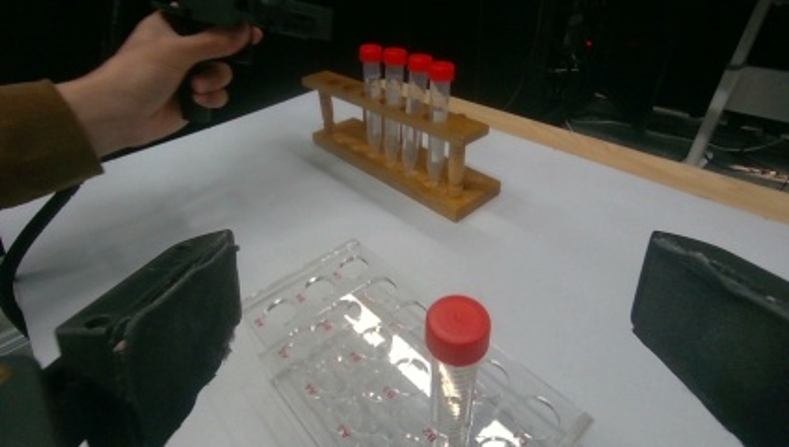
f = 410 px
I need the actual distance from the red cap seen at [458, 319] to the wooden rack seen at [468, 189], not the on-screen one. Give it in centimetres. Best guess: 27.5 cm.
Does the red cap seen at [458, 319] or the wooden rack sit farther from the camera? It's the wooden rack.
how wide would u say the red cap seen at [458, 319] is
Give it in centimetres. The red cap seen at [458, 319]: about 2.0 cm.
